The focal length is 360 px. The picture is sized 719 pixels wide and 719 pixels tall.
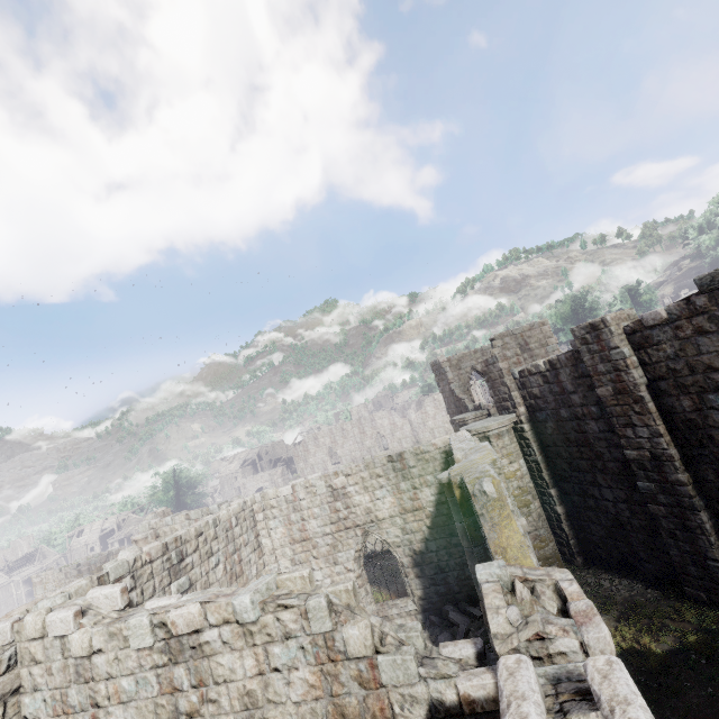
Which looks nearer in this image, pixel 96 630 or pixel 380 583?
pixel 96 630

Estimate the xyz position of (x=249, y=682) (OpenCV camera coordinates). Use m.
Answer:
(-1.68, 4.95, 5.51)

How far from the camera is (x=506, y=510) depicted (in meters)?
7.16

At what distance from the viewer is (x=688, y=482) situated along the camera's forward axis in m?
9.58

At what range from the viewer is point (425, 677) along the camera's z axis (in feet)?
16.2

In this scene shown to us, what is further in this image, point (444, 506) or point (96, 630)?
point (444, 506)

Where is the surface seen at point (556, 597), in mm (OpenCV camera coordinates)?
(2766, 3333, 5043)

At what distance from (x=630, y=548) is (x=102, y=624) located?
1478 centimetres

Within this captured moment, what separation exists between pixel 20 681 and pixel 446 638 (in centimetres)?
1096

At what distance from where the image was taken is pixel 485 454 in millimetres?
9375

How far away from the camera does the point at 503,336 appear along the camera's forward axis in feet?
72.6

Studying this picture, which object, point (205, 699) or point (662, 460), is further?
point (662, 460)

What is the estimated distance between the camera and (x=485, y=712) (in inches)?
186

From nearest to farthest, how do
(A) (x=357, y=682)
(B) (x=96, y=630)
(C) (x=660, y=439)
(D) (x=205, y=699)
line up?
1. (A) (x=357, y=682)
2. (D) (x=205, y=699)
3. (B) (x=96, y=630)
4. (C) (x=660, y=439)

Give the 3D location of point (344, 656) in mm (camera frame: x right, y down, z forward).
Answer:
(-221, 4327, 5234)

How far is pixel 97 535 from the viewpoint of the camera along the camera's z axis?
7138 cm

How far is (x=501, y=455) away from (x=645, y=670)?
6.77 meters

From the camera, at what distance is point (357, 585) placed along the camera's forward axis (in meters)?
14.7

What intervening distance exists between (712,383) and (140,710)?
538 inches

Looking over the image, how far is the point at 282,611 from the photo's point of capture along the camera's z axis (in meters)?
5.53

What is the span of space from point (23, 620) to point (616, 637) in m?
14.2

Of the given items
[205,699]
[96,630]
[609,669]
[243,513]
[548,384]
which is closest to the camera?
[609,669]

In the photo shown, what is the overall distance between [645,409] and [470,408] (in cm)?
1317
